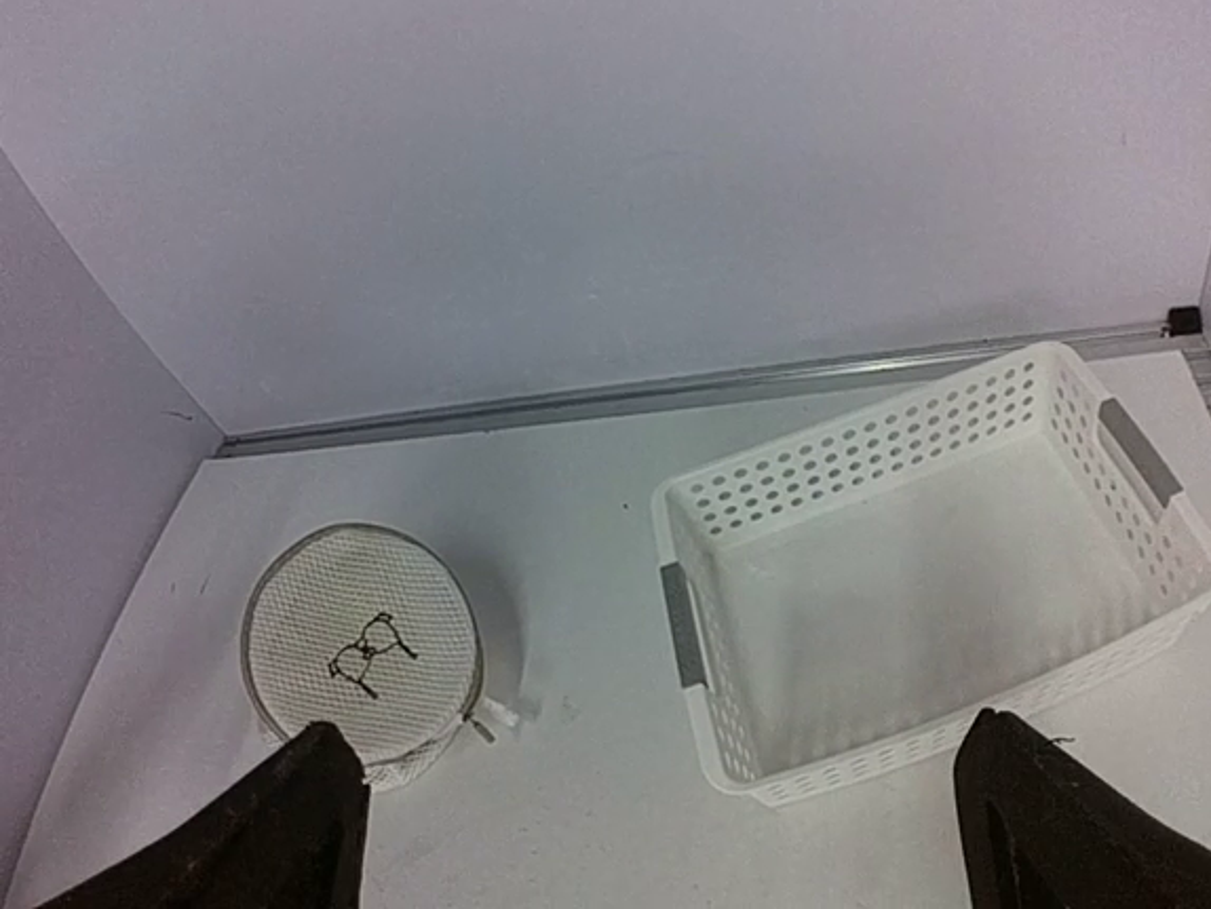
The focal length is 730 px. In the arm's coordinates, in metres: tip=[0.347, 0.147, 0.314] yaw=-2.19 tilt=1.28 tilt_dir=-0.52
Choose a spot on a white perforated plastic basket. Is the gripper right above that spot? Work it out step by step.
White perforated plastic basket: pixel (977, 540)
Where the gripper would land: below the picture
Gap right in the picture ≈ 0.115 m
Gap up in the picture ≈ 0.227 m
Picture right, in the arm's axes = (cos(yaw), sin(yaw)) = (cos(-2.19), sin(-2.19)) = (-0.580, -0.814)
Picture up, in the arm's axes = (-sin(yaw), cos(yaw)) = (0.814, -0.580)
Move = gap right × picture right + gap up × picture up = 0.115 × (-0.580, -0.814) + 0.227 × (0.814, -0.580) = (0.118, -0.225) m
Target = tip + move = (0.347, 0.147) + (0.118, -0.225) = (0.465, -0.078) m
Distance to move = √(0.118² + (-0.225)²) = 0.254 m
Lined up (within 0.02 m)? 0.254 ≥ 0.02, so no
